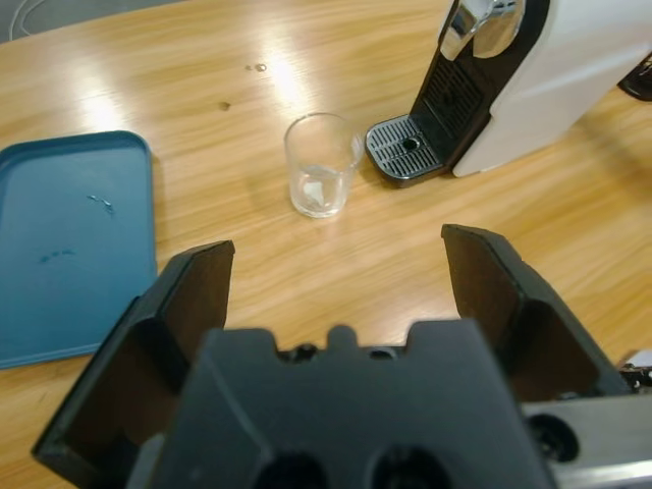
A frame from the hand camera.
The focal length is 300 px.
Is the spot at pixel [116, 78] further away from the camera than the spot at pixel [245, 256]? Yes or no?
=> Yes
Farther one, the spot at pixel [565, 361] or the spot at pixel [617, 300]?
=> The spot at pixel [617, 300]
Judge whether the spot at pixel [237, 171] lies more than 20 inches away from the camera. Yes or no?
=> No
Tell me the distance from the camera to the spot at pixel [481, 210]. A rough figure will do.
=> Around 15 inches
